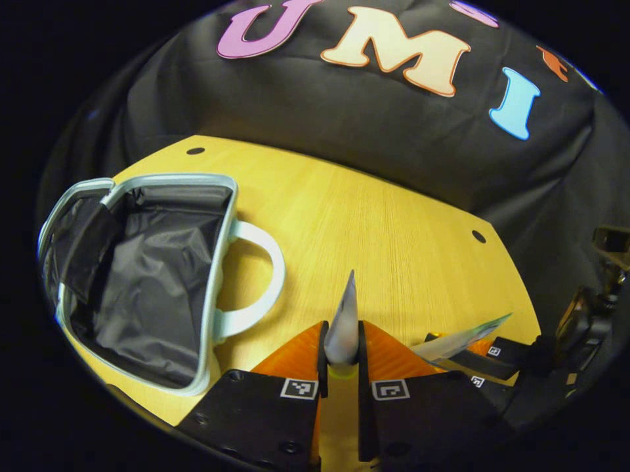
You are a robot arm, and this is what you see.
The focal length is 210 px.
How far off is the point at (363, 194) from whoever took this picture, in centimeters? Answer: ~48.5 centimeters.
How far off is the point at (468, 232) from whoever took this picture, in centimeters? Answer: ~47.7 centimeters.
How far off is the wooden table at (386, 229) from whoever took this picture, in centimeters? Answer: ~39.7 centimeters.
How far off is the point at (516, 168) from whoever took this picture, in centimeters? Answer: ~38.8 centimeters.
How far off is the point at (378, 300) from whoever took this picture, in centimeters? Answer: ~26.7 centimeters.
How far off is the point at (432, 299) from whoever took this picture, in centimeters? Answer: ~27.9 centimeters.
